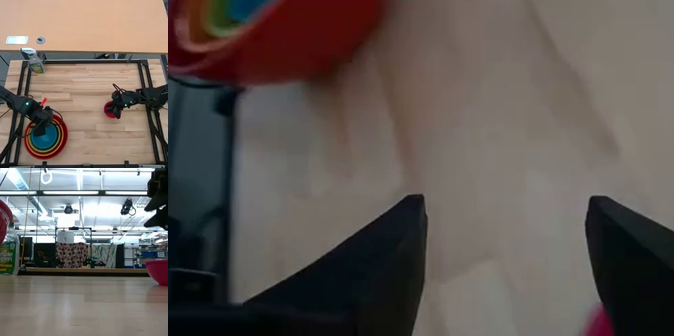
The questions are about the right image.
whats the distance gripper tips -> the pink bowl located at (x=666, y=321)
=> ~4.6 centimetres
